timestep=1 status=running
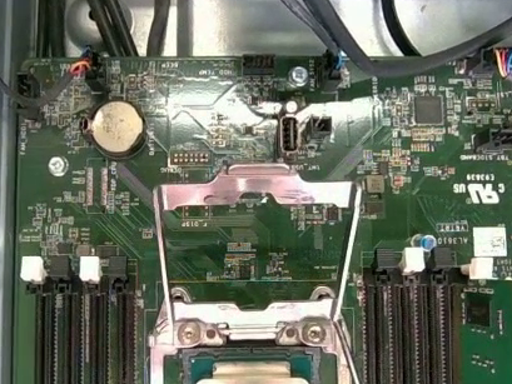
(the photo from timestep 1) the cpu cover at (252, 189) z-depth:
15 centimetres.
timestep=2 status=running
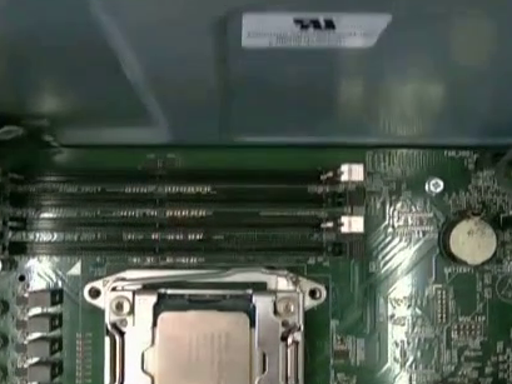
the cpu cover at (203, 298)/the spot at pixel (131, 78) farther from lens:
The cpu cover at (203, 298).
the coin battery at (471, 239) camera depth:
21 centimetres.
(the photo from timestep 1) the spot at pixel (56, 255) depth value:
17 centimetres.
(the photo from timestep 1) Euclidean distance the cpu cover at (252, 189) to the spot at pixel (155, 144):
6 centimetres.
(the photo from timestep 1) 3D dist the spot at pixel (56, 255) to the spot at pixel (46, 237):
2 centimetres.
